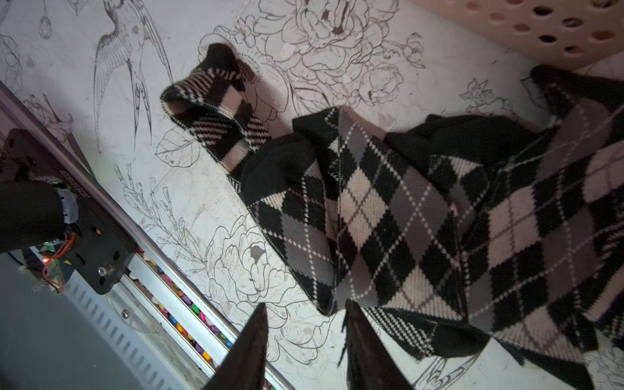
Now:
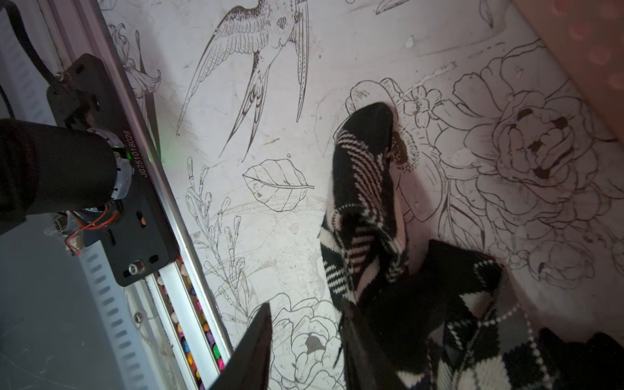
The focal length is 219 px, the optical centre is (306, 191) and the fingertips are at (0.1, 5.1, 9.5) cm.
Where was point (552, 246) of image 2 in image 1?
[369, 76]
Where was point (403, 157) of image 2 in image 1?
[251, 74]
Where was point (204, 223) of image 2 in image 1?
[144, 208]
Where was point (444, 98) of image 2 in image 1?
[257, 18]
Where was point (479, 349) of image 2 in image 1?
[345, 171]
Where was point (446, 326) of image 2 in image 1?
[323, 170]
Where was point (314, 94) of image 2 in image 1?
[177, 66]
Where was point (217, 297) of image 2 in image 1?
[176, 261]
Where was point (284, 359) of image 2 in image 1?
[243, 279]
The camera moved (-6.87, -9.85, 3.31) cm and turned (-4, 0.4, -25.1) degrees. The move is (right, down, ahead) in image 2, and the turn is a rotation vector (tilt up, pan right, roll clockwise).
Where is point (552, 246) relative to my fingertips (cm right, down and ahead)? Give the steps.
Match in image 1: (369, 76)
Lens distortion: small, but non-square pixels can throw off triangulation
Estimated depth ≈ 13.4 cm
Right of the camera ≈ 15.2 cm
Down from the camera ≈ 3.2 cm
From the fingertips = (right, down, depth) - fingertips = (15.2, 3.2, 13.4) - (0.1, 5.1, 9.5) = (15.1, -1.9, 3.9) cm
Between the fingers? no
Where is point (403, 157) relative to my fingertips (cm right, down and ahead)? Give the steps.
Match in image 1: (251, 74)
Lens distortion: small
With the camera's turn undone = (251, 74) rotated by (4, -0.4, 25.1) degrees = (308, 40)
Shift in y = 40 - 157 = -117 px
Pixels from centre = 40 - 191 = -151 px
Depth = (focal length · move down - pixels from centre · move ahead) / shift = (219 · (-9.85) - (-151) · 3.31) / (-117) = (-2157.15 - (-499.81)) / (-117) = -1657.34 / (-117) = 14.2 cm
Right of the camera ≈ 6.3 cm
Down from the camera ≈ -2.0 cm
From the fingertips = (right, down, depth) - fingertips = (6.3, -2.0, 14.2) - (0.1, 5.1, 9.5) = (6.2, -7.1, 4.7) cm
Between the fingers? no
